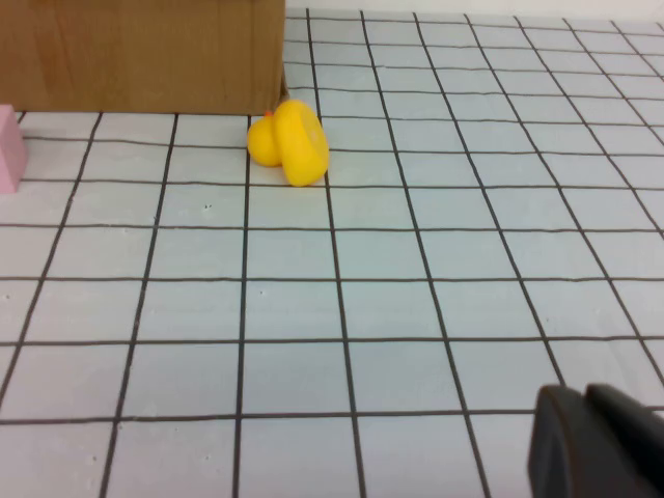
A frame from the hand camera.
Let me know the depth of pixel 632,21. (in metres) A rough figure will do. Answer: Around 0.60 metres.
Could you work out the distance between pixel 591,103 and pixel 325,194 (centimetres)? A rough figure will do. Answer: roughly 24 centimetres
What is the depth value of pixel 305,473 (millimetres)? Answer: Approximately 239 millimetres.
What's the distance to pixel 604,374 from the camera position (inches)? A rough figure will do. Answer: Somewhere near 11 inches.
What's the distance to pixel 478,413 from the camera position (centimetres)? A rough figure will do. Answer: Pixel 478,413 sits about 27 centimetres away.
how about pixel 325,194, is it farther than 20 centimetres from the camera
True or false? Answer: True.
